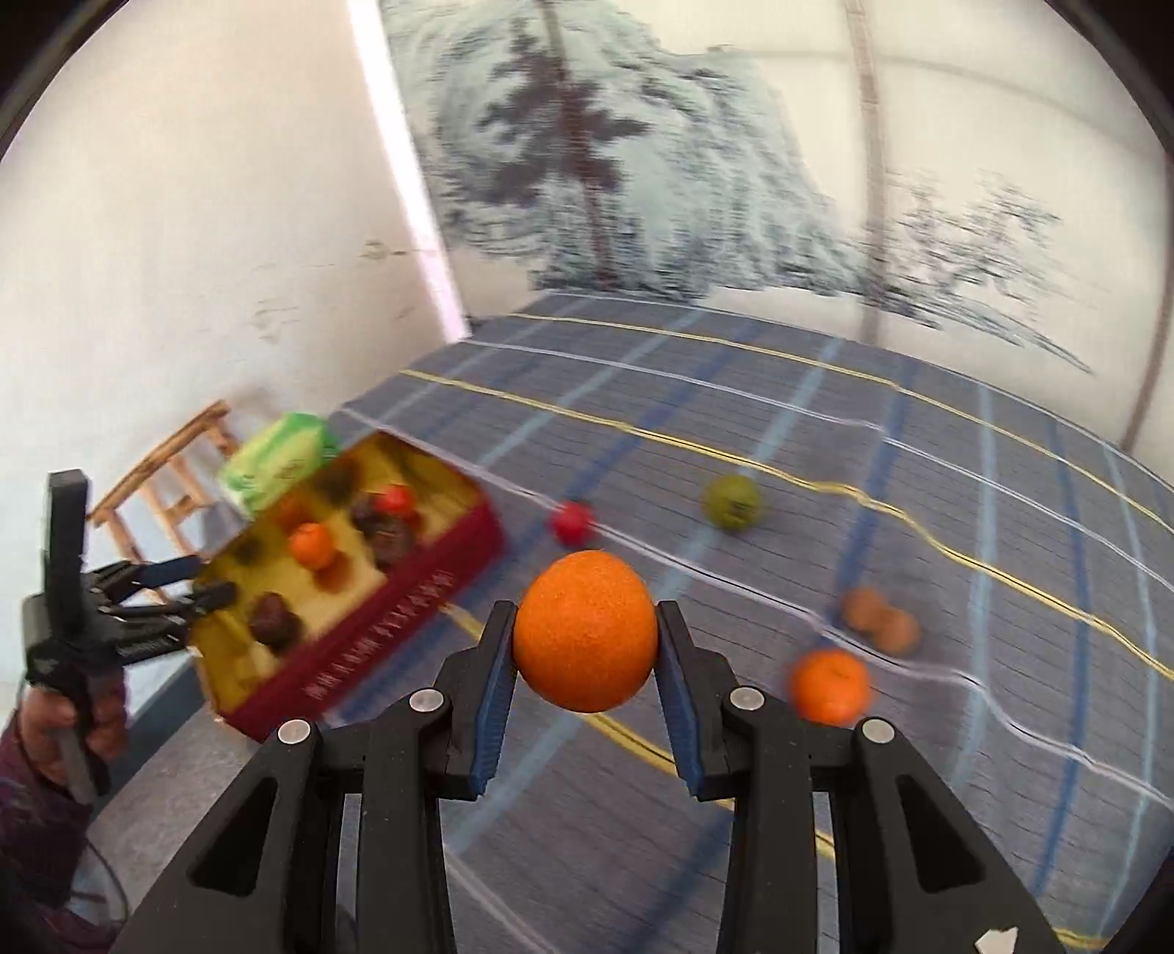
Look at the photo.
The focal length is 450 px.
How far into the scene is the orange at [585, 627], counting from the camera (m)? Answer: It's roughly 0.098m from the lens.
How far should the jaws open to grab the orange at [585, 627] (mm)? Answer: I'd say 34mm.
